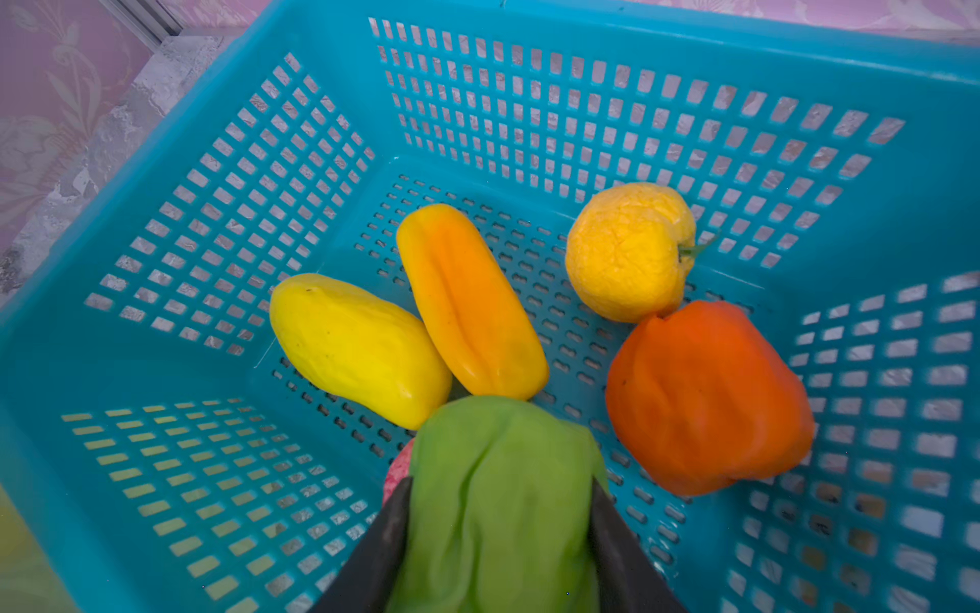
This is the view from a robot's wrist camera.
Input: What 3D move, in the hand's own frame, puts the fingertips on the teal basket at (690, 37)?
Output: Right 7.7 cm, up 11.2 cm, forward 9.5 cm
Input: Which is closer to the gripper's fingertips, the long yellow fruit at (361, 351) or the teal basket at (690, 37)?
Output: The long yellow fruit
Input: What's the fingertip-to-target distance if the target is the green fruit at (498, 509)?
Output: Around 2.1 cm
